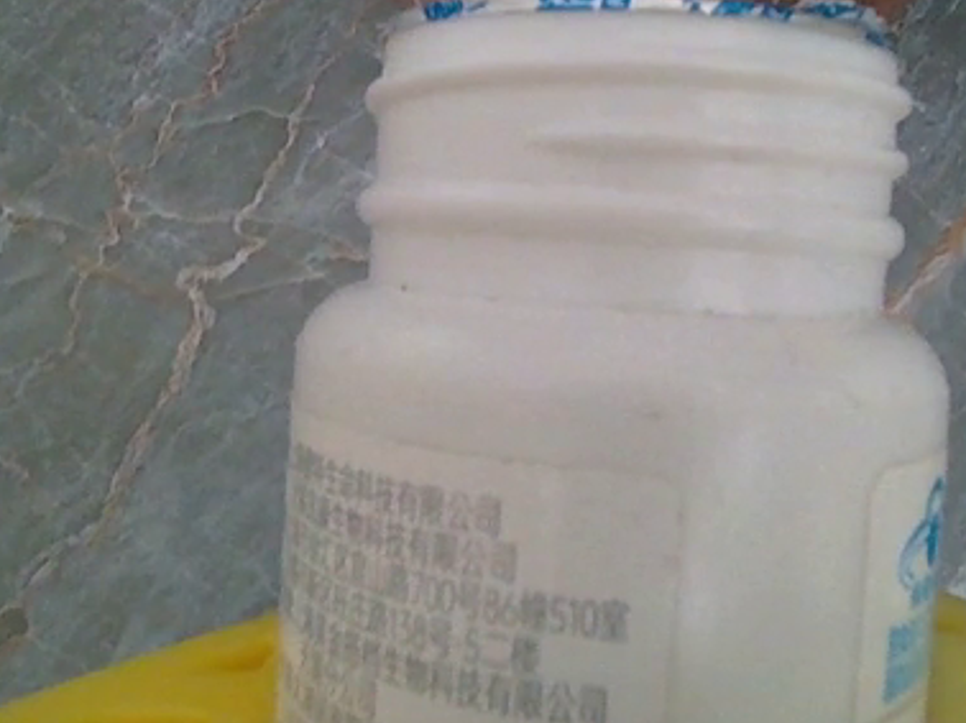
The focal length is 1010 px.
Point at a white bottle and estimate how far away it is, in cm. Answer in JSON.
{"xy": [622, 430], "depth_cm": 5.6}
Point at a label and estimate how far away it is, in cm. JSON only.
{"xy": [474, 678], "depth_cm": 5.7}
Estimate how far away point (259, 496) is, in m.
0.15
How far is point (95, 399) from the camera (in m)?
0.15
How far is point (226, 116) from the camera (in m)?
0.16
